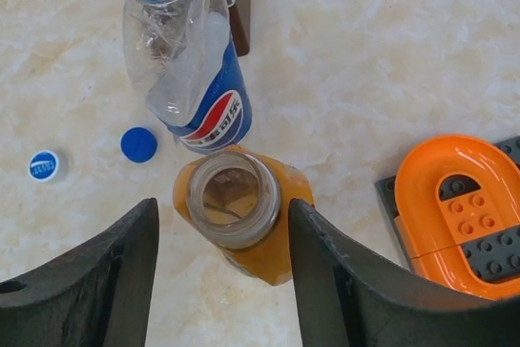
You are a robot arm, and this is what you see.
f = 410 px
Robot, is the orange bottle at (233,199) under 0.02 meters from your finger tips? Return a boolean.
True
